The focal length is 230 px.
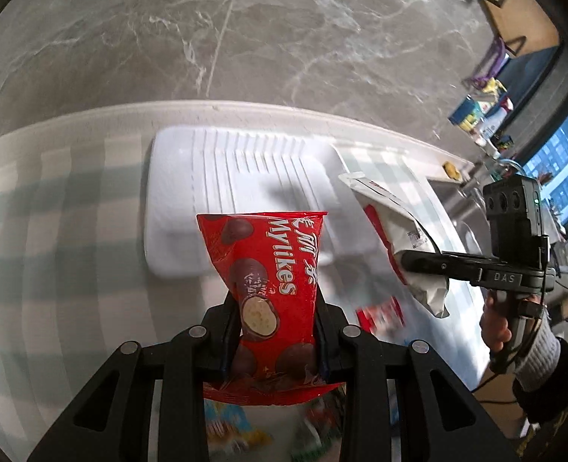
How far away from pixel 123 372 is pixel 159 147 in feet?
0.921

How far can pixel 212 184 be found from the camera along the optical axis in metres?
0.283

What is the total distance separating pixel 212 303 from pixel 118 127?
0.267m

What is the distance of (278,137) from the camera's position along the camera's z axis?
0.339m

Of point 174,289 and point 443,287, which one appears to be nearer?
point 443,287

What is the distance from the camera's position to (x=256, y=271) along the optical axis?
0.081 metres

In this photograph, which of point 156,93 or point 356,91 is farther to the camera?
point 356,91

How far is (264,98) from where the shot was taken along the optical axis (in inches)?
12.05

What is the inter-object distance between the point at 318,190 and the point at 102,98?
350mm

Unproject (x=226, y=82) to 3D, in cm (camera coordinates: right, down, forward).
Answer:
(-7.6, -20.0, 25.8)

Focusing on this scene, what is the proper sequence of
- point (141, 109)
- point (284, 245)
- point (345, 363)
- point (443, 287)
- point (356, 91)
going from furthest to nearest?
point (356, 91), point (141, 109), point (443, 287), point (284, 245), point (345, 363)

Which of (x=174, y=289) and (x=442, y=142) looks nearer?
(x=174, y=289)

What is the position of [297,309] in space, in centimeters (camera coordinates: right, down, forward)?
(0.5, 2.7, 7.7)

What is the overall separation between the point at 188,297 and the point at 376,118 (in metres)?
0.476

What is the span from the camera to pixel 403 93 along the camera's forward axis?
0.371 meters

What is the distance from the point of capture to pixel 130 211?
21.8 centimetres

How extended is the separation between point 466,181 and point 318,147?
37.27 inches

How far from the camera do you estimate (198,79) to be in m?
0.240

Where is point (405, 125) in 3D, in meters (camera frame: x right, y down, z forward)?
(0.304, -0.258, 0.473)

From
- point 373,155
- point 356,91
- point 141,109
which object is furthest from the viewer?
point 373,155

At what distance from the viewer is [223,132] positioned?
302 mm

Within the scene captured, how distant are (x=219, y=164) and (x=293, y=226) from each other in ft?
0.812

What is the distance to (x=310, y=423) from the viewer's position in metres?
0.177
